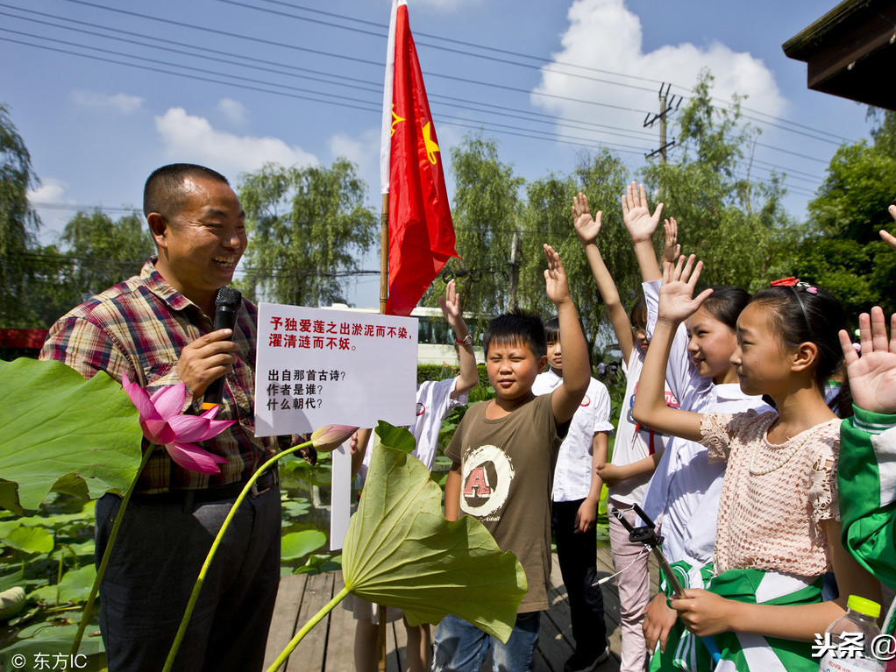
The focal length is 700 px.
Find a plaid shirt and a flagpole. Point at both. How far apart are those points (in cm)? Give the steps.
Plaid shirt: at (152, 361), depth ~ 136.5 cm
Flagpole: at (385, 159), depth ~ 208.6 cm
Offset across the image ~ 64.9 cm
Depth offset = 208.6 - 136.5 = 72.1 cm
Total distance = sqrt(offset across the image**2 + depth offset**2) = sqrt(64.9**2 + 72.1**2) = 97.0 cm
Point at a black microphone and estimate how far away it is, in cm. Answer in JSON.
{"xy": [222, 322], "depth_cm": 130.1}
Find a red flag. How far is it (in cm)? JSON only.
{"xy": [412, 175], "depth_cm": 211.3}
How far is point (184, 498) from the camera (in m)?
1.335
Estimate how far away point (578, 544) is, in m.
2.107
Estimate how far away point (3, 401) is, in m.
0.823
